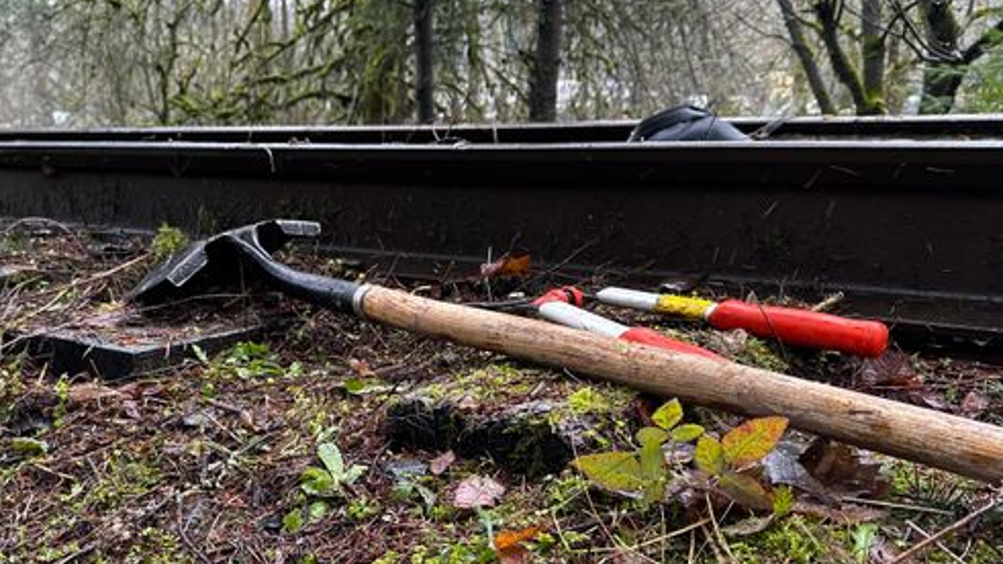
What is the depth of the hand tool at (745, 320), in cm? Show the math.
Edges: (594, 294), (890, 342)
Physical size parallel to the image plane ≈ 24.4 cm
Size in pixels = √((890 − 594)² + (342 − 294)²) = 300 px
Focal length ≈ 890 px
Depth = focal length × physical size ÷ size in pixels = 890 × 24.4 ÷ 300 = 72.4 cm
